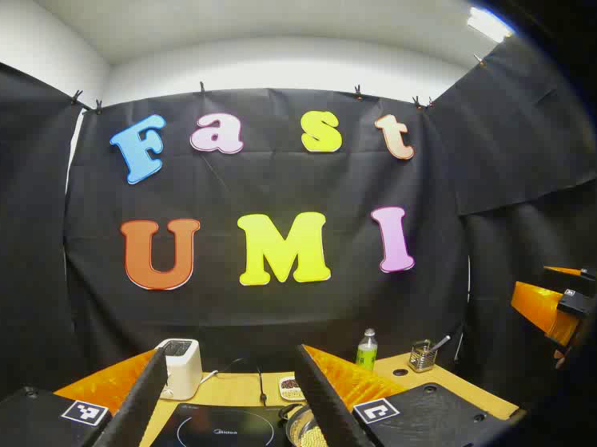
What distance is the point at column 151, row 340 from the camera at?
The depth is 70.5cm.
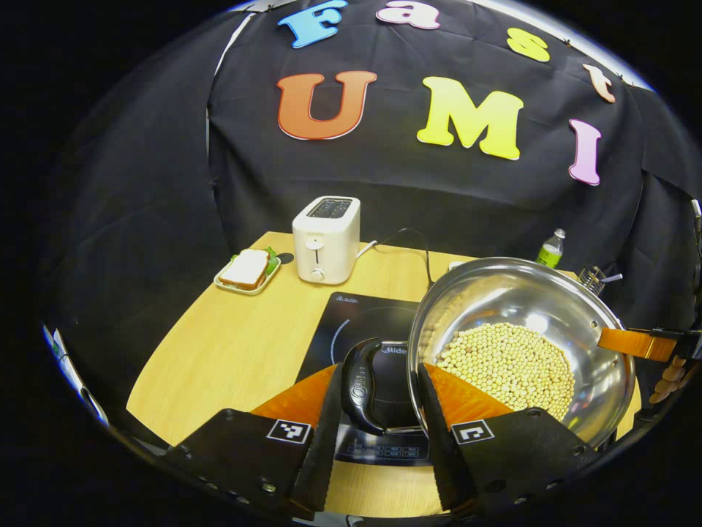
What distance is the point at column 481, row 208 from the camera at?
The depth is 61.5cm.
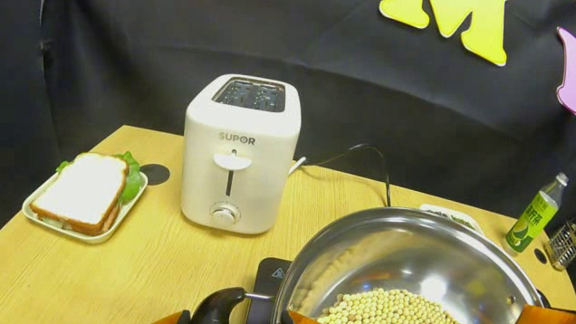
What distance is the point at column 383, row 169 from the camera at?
The depth is 60.8cm.
